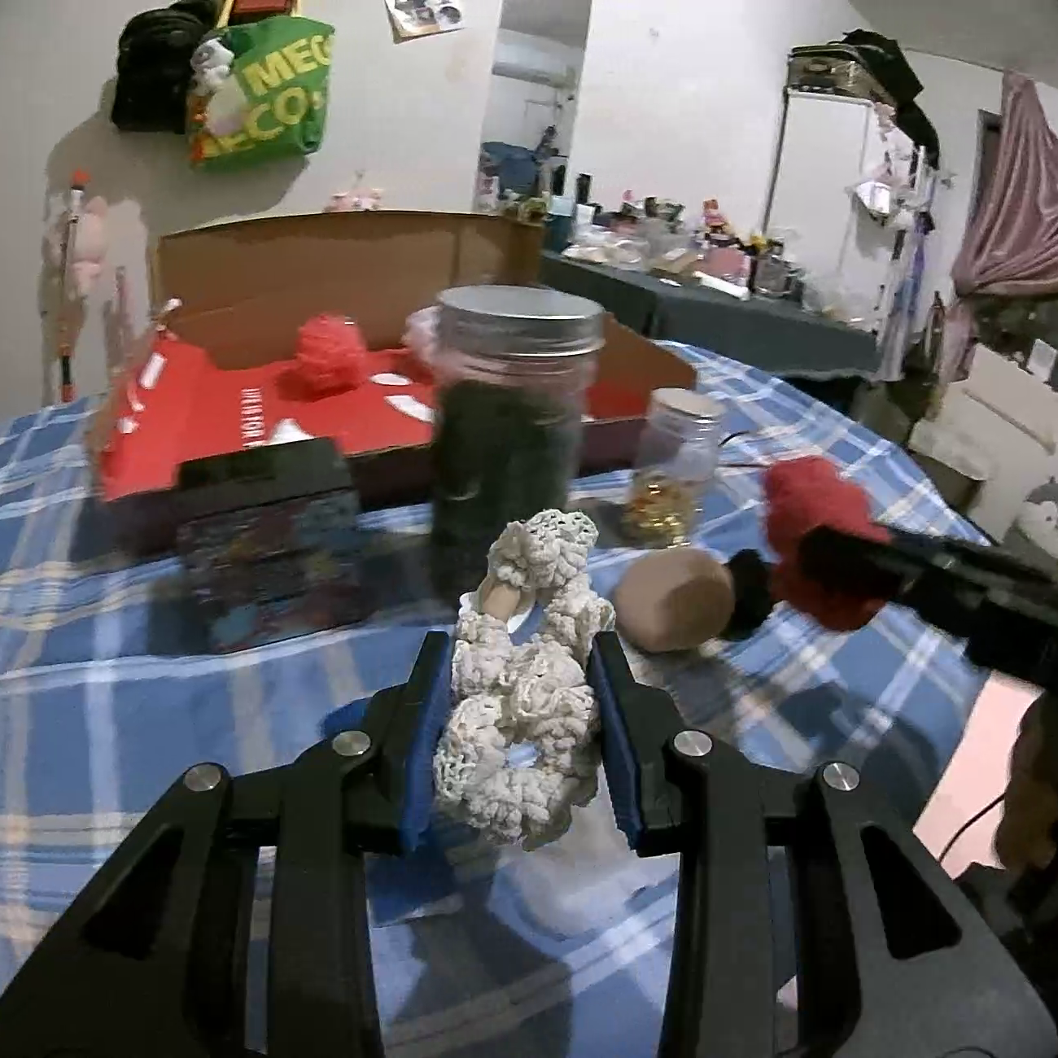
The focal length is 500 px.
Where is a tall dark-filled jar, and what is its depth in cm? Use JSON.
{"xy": [520, 351], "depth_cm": 14.5}
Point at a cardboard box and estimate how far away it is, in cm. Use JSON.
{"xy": [248, 281], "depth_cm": 35.6}
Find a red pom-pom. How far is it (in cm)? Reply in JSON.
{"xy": [330, 347], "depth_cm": 33.2}
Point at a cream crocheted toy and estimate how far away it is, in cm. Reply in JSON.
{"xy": [515, 696], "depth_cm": 9.8}
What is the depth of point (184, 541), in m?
0.138
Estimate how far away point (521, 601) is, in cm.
12.2
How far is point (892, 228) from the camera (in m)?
1.327
